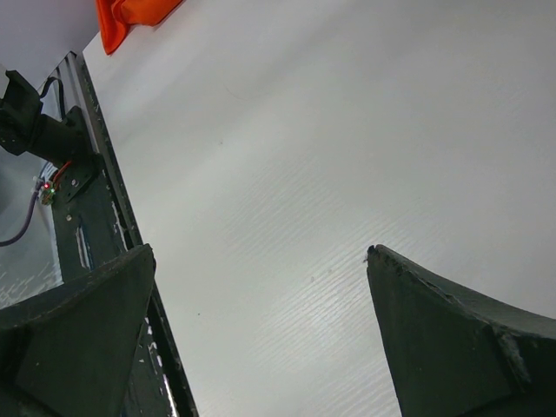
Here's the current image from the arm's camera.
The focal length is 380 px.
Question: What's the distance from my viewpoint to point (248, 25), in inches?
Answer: About 19in.

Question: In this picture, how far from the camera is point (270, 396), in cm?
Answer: About 29cm.

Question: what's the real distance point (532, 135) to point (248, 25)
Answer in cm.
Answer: About 35cm.

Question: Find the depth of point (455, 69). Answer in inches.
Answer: About 12in.

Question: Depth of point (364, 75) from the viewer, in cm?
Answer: About 35cm.

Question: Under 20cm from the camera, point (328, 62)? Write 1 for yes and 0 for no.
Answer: 0

